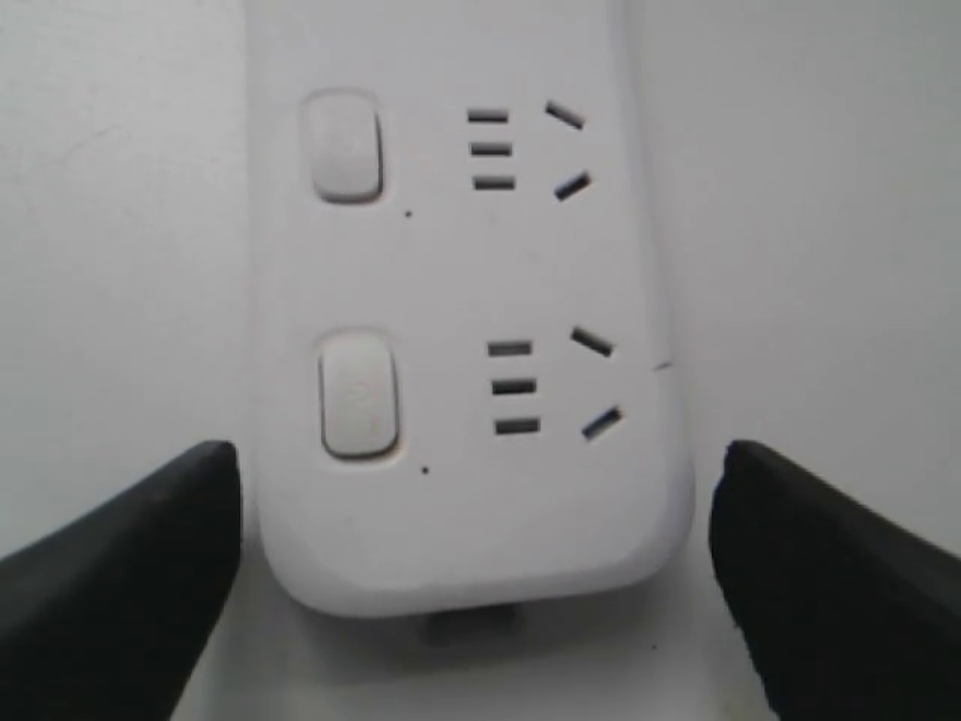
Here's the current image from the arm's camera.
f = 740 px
- How far do I need to slide sideways to line up with the switch at (x=341, y=134)? No need to be exact. Answer in a sentence.
- Centering the tool tip on the switch at (x=341, y=134) calls for a sideways translation of 1 inch left.
- Along the gripper's pointing direction, would the switch at (x=341, y=134) lie beyond a 2 inches advance? Reply YES or NO.
- NO
- Is the gripper lined up with the power strip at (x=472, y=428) to within 1.4 inches? Reply YES or NO.
- YES
